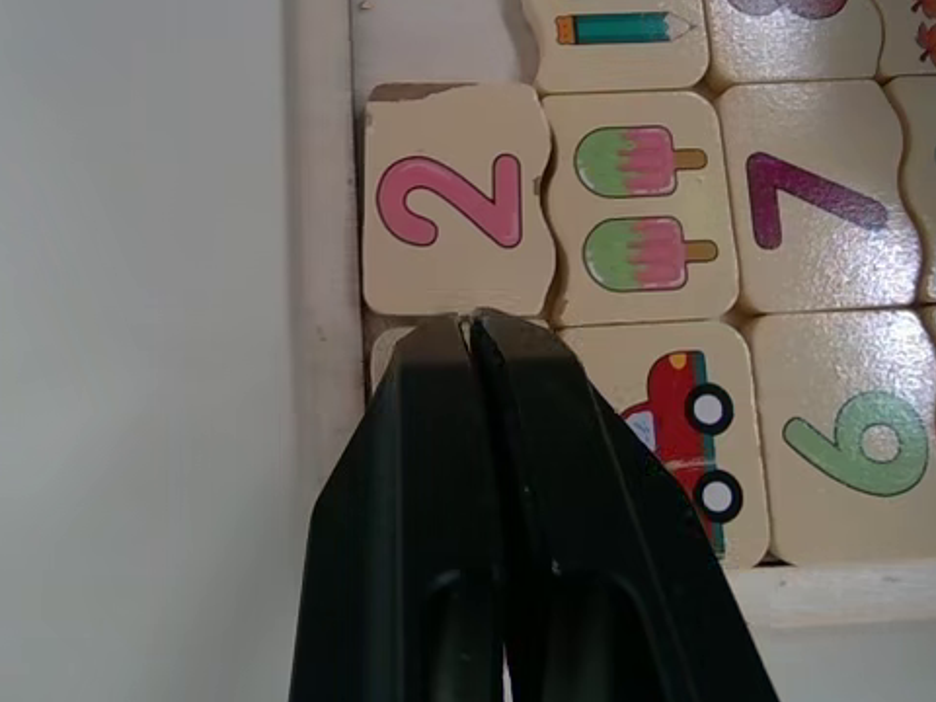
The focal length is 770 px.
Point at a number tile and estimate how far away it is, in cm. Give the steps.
Position in the image: (857, 470)
Edges: (841, 312), (869, 558)
Span in the image = √((869 − 841)² + (558 − 312)²) = 248 px
Real span ≈ 3.4 cm
Depth = focal length × real span / span in the image = 770 × 3.4 / 248 = 10.6 cm
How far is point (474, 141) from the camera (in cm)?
11.5
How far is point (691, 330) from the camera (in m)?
0.110
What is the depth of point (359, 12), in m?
0.121
